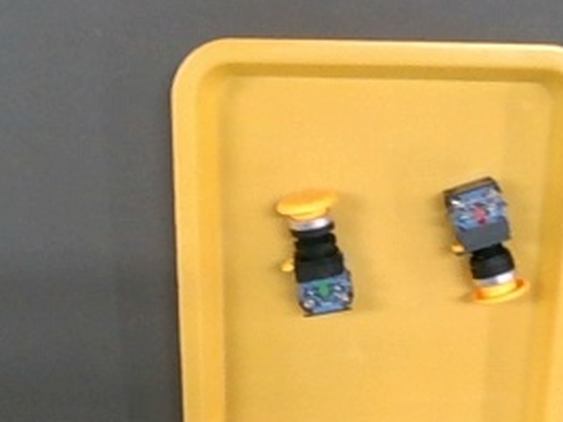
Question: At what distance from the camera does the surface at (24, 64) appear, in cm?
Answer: approx. 55.0 centimeters

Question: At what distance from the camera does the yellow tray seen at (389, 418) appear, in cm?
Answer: approx. 58.3 centimeters

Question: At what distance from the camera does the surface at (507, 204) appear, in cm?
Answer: approx. 54.6 centimeters

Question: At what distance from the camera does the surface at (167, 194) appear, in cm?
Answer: approx. 56.1 centimeters

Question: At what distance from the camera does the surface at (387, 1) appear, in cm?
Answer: approx. 52.6 centimeters

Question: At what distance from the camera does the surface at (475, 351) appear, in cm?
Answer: approx. 56.8 centimeters

